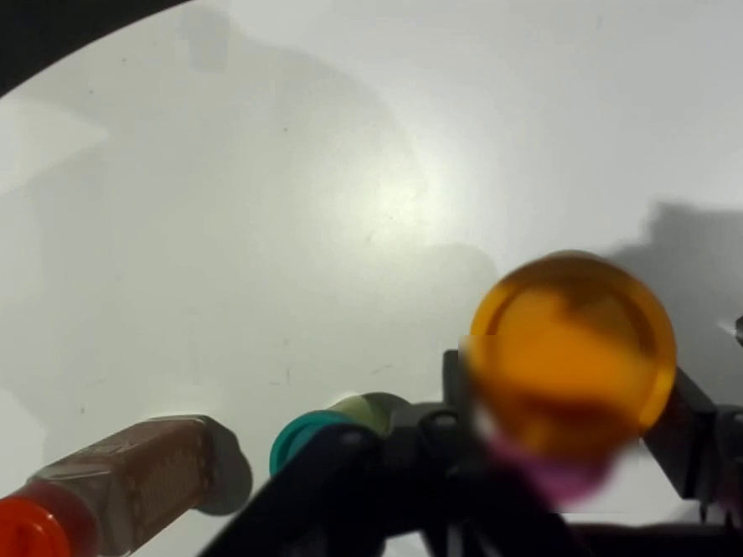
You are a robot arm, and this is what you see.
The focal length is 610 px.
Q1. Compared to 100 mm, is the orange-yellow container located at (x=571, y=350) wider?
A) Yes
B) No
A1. B)

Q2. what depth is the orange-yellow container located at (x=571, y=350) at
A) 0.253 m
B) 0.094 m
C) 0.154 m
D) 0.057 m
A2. C)

